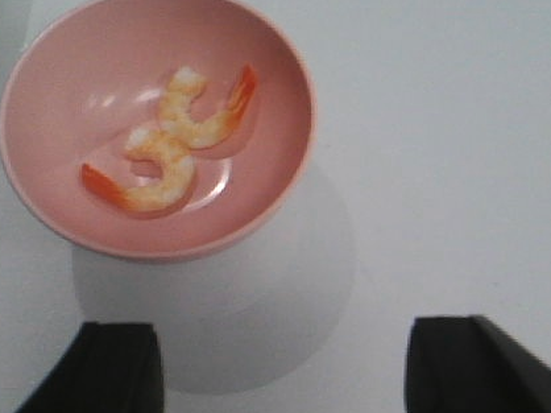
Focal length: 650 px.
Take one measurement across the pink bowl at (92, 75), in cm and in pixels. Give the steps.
Actual size ≈ 13.2 cm
Opposite edges: (0, 123), (314, 123)
Apparent size = 314 − 0 = 314 px
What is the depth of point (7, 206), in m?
0.32
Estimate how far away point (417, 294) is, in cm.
30.9
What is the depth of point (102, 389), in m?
0.10
